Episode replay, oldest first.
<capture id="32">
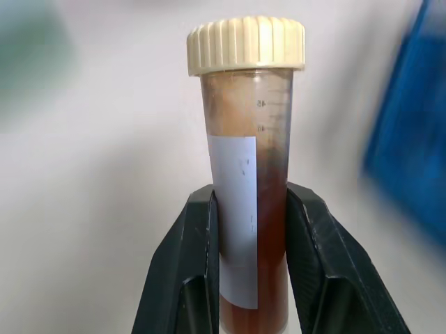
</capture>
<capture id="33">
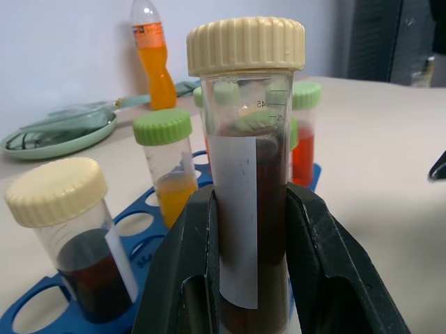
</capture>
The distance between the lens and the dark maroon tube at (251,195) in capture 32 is eight centimetres.
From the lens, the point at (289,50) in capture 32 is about seven centimetres away.
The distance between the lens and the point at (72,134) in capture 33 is forty-nine centimetres.
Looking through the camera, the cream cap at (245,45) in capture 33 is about seven centimetres away.
